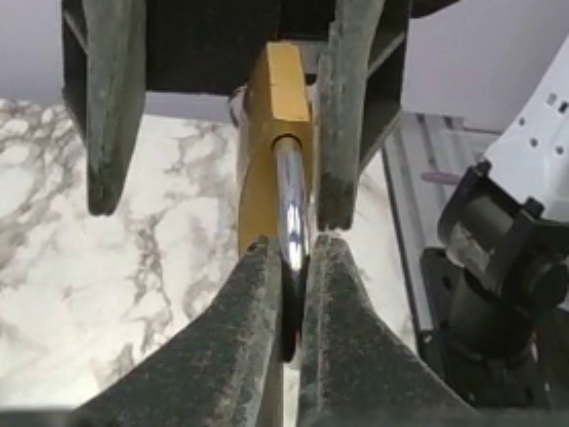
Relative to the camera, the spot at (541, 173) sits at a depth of 0.550 m.
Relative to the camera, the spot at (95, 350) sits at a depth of 0.625 m.
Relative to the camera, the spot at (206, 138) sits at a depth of 0.840 m.
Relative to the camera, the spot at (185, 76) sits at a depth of 0.259 m.
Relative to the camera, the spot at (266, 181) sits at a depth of 0.158 m.
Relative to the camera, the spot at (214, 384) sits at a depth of 0.087 m.
